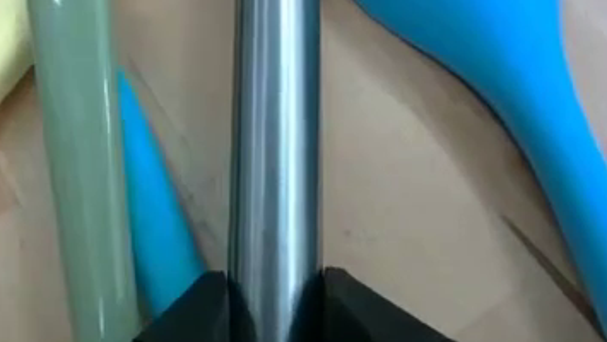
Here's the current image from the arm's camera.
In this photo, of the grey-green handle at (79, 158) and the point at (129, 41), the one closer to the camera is the grey-green handle at (79, 158).
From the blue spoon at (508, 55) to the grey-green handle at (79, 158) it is 95 mm.
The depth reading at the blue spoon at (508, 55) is 129 mm.
